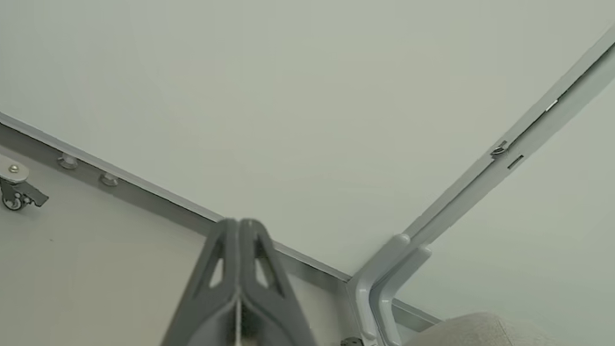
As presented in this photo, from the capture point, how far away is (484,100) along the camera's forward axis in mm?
827

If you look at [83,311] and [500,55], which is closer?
[83,311]

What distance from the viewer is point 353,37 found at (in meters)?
0.72

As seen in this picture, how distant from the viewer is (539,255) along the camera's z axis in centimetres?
104.7

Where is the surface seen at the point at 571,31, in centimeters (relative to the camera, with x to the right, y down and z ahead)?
(42.0, -22.7, 78.7)

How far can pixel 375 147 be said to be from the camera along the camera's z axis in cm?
83.8

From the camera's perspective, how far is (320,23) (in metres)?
0.70

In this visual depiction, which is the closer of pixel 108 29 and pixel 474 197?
pixel 108 29

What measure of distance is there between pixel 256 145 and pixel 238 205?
13.9 cm

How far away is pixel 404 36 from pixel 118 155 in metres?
0.53

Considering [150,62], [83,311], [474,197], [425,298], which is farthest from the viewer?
[425,298]

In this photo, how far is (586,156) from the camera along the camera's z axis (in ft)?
3.02

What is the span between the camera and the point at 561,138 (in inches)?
35.15

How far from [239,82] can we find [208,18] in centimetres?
11.2

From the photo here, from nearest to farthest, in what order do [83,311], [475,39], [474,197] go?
1. [83,311]
2. [475,39]
3. [474,197]

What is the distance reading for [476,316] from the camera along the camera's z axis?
692 millimetres

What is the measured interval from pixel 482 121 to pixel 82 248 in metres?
0.74

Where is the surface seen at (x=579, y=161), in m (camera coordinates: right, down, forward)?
(0.517, -0.020, 0.926)

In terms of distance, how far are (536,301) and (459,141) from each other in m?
0.54

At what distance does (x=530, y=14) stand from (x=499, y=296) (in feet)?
2.16

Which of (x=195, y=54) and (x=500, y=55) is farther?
(x=500, y=55)

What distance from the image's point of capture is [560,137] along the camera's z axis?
0.89 meters

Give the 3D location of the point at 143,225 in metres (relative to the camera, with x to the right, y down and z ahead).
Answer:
(-0.322, 0.102, 0.810)
